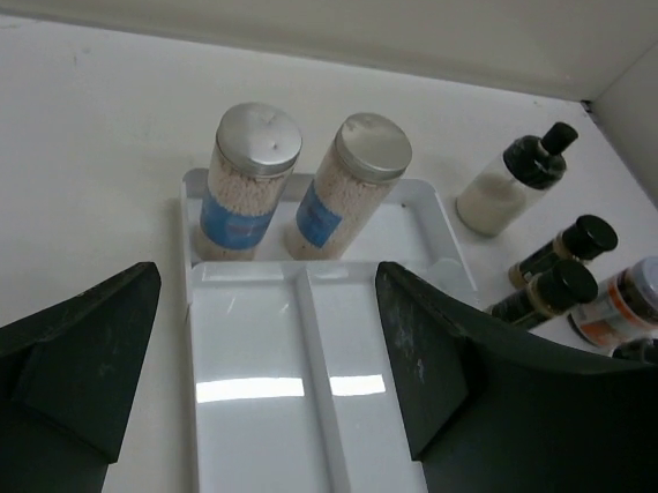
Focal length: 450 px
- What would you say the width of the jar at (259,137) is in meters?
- About 0.054 metres, judging by the image.
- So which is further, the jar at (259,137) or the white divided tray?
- The white divided tray is further away.
